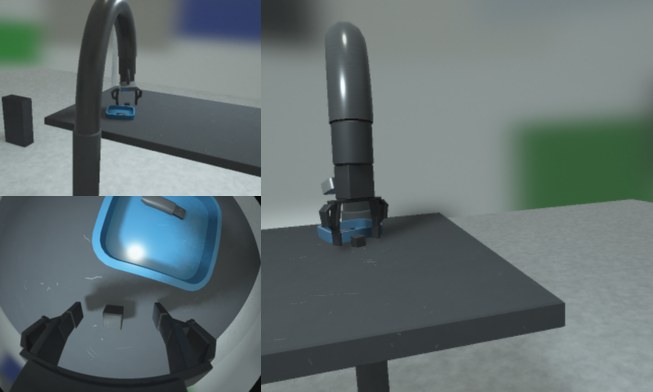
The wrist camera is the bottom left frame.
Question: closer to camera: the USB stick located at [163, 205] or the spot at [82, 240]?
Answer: the USB stick located at [163, 205]

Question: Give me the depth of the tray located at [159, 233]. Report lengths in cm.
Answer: It's roughly 7.7 cm from the lens.

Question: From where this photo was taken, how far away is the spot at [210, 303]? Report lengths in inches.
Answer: Around 4.2 in.

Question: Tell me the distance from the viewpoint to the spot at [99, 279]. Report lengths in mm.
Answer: I'd estimate 97 mm.

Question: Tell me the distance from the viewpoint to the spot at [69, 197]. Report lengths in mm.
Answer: Around 59 mm.

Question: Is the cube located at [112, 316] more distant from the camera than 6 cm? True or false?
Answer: true

